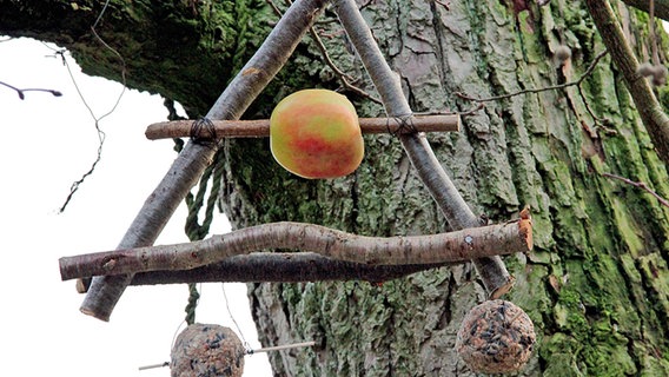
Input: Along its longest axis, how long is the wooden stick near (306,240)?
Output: 341 millimetres
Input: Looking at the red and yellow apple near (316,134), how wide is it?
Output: 76 millimetres
